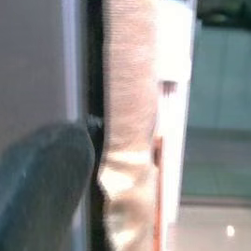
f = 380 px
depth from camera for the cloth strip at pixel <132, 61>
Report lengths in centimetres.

20.3 centimetres or so.

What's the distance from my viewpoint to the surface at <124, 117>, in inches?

Somewhere near 8.5 inches.

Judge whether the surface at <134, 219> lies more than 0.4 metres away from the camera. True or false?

False.

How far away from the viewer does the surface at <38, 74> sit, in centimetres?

Around 20.6 centimetres.

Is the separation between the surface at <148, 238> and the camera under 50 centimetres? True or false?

True.

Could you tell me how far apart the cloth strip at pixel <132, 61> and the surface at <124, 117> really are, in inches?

Somewhere around 1.3 inches.

